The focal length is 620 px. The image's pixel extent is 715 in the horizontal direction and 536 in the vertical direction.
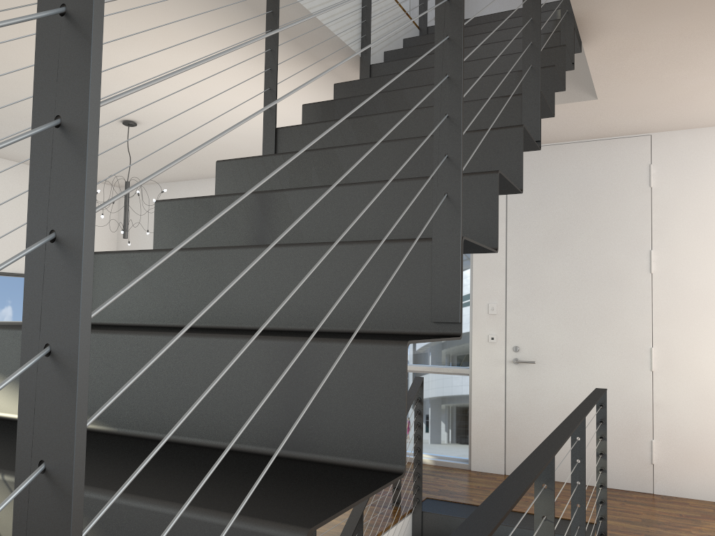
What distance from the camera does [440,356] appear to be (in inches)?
174

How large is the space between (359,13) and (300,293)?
2.04 metres

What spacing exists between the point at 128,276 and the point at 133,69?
2014 millimetres

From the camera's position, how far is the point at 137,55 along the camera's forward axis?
9.25 feet

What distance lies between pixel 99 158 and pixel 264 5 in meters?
2.86

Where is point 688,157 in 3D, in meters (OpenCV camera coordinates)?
(1.99, -0.77, 3.73)

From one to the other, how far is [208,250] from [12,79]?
2.58 m

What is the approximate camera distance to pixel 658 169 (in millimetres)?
3802

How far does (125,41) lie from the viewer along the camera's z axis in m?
2.68

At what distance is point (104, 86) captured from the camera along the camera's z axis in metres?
3.22

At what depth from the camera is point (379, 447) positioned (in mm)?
801

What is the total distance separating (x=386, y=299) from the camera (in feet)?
3.52

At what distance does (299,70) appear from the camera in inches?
116

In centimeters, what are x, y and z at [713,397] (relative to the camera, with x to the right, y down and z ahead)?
(208, 66, 360)

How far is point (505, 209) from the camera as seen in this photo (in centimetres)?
420

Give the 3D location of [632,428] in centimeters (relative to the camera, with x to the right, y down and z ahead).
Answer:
(168, 88, 378)

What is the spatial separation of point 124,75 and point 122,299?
211 centimetres

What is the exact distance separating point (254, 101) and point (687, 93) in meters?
2.26

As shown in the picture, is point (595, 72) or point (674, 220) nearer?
point (595, 72)

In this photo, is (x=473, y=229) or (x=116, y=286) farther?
(x=116, y=286)

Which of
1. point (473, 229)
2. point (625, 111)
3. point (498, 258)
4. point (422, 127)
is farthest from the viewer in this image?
point (498, 258)

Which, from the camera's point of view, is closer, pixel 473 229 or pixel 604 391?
pixel 473 229

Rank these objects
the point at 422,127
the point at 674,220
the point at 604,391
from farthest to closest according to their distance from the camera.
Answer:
the point at 674,220 > the point at 604,391 > the point at 422,127
